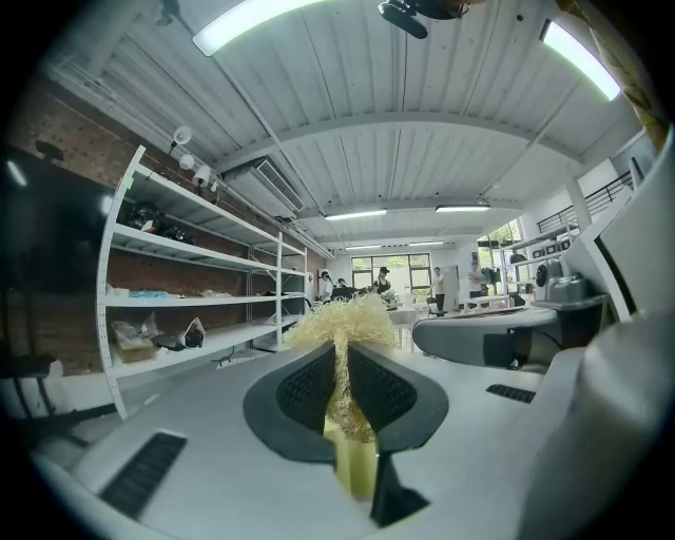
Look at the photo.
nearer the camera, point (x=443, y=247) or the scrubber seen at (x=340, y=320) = scrubber seen at (x=340, y=320)
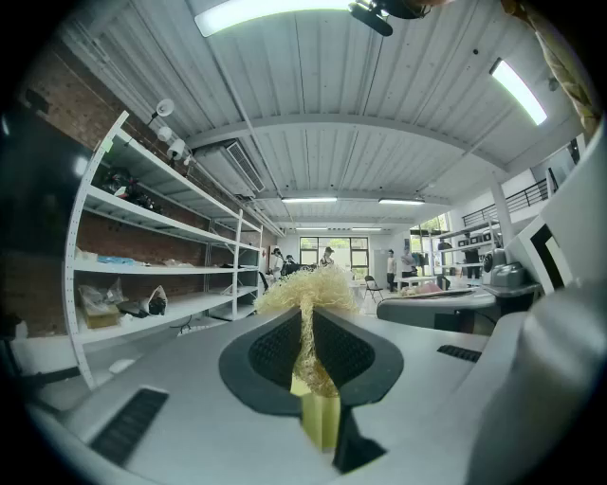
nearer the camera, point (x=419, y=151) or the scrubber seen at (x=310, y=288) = scrubber seen at (x=310, y=288)
